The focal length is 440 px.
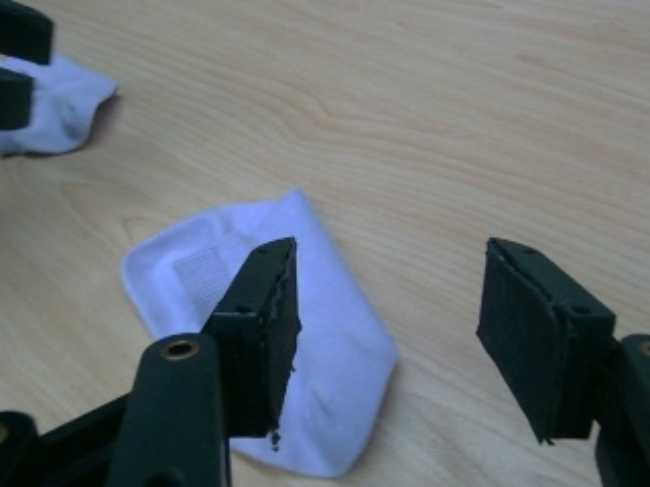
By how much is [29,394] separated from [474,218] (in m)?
0.200

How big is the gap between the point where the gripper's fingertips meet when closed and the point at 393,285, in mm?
76

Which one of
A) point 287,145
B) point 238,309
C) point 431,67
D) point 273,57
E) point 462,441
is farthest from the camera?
point 273,57

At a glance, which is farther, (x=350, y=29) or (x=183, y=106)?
(x=350, y=29)

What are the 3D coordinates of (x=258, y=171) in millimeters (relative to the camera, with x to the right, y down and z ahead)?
(-35, -39, 240)

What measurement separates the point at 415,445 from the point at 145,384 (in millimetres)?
113

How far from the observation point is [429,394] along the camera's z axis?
6.17 inches

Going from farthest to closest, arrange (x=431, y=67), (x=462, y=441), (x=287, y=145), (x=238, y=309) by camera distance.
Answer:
(x=431, y=67) → (x=287, y=145) → (x=462, y=441) → (x=238, y=309)

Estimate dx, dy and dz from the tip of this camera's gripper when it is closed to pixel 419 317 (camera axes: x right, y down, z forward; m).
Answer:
(0.022, 0.023, 0.064)

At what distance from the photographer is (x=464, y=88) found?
0.259m

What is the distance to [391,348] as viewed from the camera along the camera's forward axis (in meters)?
0.167

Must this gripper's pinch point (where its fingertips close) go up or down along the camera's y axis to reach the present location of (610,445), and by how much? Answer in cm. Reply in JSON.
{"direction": "down", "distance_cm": 2.4}

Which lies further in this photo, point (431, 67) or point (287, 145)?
point (431, 67)

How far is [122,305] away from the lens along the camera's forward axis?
201mm

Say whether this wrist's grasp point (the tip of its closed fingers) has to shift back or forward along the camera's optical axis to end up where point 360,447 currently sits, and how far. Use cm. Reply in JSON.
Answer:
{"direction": "forward", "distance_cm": 3.7}

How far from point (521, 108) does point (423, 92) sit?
57 millimetres

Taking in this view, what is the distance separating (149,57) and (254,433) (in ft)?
1.070

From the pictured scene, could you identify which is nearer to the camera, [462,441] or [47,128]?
[462,441]

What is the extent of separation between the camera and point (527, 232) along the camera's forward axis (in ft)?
0.629

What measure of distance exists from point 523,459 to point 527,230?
9.7cm

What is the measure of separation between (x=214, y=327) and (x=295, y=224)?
133 millimetres

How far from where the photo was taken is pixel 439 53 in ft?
0.928

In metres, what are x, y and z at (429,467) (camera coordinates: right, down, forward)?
(0.035, 0.074, 0.143)

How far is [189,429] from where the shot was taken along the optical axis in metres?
0.054

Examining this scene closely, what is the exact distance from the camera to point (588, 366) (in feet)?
0.222

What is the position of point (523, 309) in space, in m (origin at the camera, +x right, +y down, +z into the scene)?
(0.037, 0.012, 0.080)

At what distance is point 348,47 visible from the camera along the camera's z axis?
0.302m
